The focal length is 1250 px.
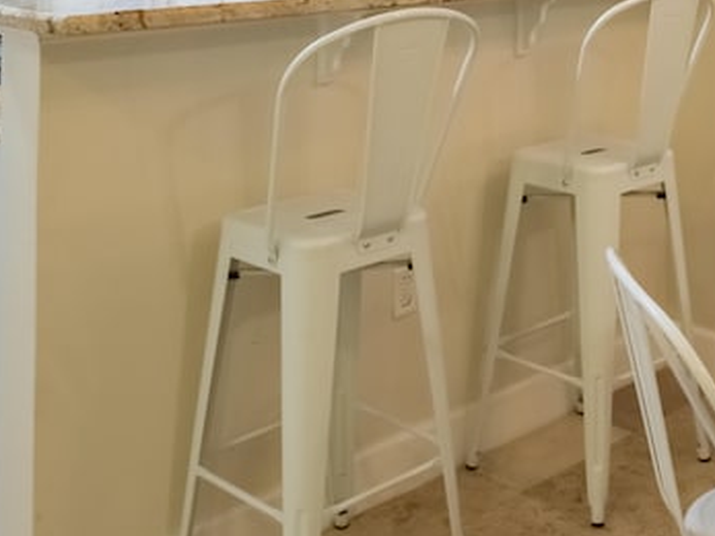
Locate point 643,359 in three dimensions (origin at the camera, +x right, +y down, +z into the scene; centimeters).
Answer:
(36, 11, 161)

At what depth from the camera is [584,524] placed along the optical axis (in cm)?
276

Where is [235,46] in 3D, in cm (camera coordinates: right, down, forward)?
(-22, -40, 225)

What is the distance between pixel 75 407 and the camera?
6.93ft

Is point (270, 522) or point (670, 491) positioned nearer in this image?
point (670, 491)

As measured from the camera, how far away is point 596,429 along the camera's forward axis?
2.75m

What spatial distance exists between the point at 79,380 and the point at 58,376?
0.05 meters

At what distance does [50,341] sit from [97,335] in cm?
10

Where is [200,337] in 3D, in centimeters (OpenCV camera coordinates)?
(-29, 13, 231)

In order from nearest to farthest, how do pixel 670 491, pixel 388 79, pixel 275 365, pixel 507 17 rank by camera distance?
pixel 670 491
pixel 388 79
pixel 275 365
pixel 507 17

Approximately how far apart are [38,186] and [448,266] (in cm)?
122

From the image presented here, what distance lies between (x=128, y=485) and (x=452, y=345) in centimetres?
100

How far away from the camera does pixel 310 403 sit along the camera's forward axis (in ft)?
6.85

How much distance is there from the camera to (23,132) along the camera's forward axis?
1.97 meters

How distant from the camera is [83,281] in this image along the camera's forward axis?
2.08 metres

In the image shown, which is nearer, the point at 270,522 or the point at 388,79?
the point at 388,79

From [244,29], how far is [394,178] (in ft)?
1.31

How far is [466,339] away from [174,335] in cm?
97

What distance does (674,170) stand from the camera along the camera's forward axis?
10.8 ft

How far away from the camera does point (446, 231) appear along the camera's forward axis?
2904mm

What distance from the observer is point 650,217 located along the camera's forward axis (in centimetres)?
361

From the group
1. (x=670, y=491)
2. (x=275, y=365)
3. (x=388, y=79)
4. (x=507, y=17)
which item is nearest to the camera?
(x=670, y=491)
